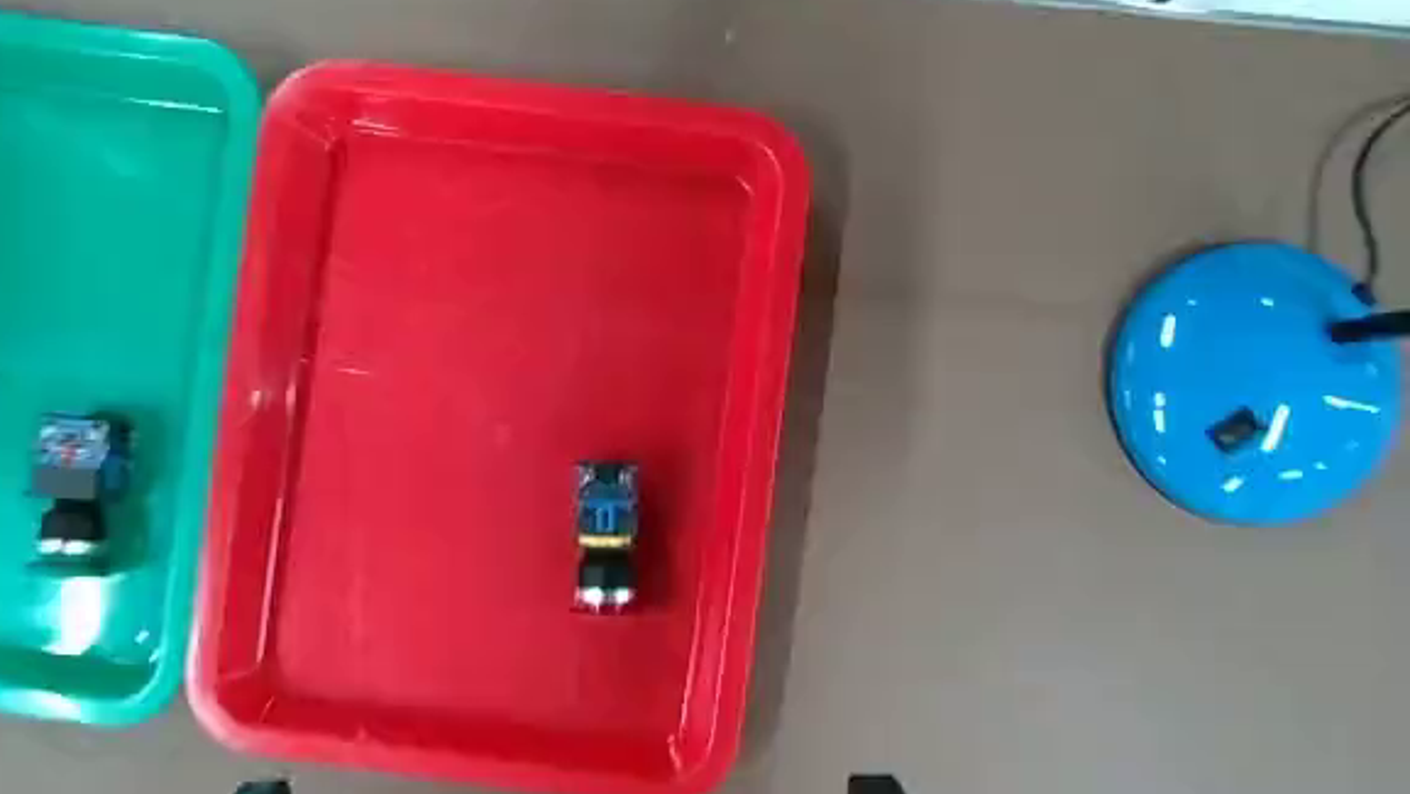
(1) The red tray at (x=511, y=284) — how wide is it in reality?
Solution: 26.1 cm
